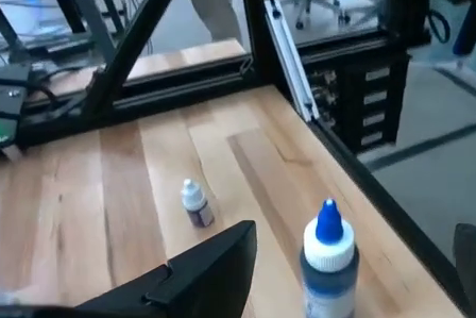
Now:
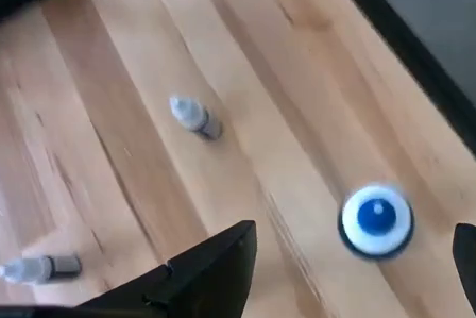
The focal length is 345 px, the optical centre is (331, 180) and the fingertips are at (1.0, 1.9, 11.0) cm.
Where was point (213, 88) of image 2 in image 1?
[213, 193]
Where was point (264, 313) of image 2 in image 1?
out of view
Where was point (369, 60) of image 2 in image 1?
[337, 186]
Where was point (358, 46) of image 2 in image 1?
[330, 178]
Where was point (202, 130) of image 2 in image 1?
[198, 212]
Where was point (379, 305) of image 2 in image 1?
out of view
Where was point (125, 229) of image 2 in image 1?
[98, 289]
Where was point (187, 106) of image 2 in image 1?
[195, 188]
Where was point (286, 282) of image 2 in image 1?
out of view
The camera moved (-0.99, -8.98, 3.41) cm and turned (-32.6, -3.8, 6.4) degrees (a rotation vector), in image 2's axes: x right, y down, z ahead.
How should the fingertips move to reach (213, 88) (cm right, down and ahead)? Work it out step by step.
Match in image 1: (213, 193)
Lens distortion: small
With the camera's turn undone = (213, 193) rotated by (32.6, 3.8, -6.4) degrees = (214, -5)
Shift in y = -5 − 88 = -93 px
Pixels from centre = -5 − 180 = -185 px
Depth = (focal length × move down − pixels from centre × move ahead) ÷ shift = (345 × (-8.98) − (-185) × 3.41) ÷ (-93) = (-3098.1 − (-630.85)) ÷ (-93) = -2467.25 ÷ (-93) = 26.5 cm
Right of the camera = (x − centre x) × depth ÷ focal length = (213 − 331) × 26.5 ÷ 345 = -9.1 cm
Down from the camera = (y − centre y) × depth ÷ focal length = (88 − 180) × 26.5 ÷ 345 = -7.1 cm
From the fingertips = (right, down, depth) − fingertips = (-9.1, -7.1, 26.5) − (1.0, 1.9, 11.0) = (-10.1, -9.0, 15.5) cm
Would the fingertips close on that exact spot? no
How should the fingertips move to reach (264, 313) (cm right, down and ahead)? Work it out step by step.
Match in image 1: out of view, so can't triangulate
Depth by eye ≈ 22.6 cm
Right of the camera = (x − centre x) × depth ÷ focal length = (264 − 331) × 22.6 ÷ 345 = -4.4 cm
Down from the camera = (y − centre y) × depth ÷ focal length = (313 − 180) × 22.6 ÷ 345 = 8.7 cm
From the fingertips = (right, down, depth) − fingertips = (-4.4, 8.7, 22.6) − (1.0, 1.9, 11.0) = (-5.4, 6.8, 11.6) cm
Would the fingertips close on that exact spot? no
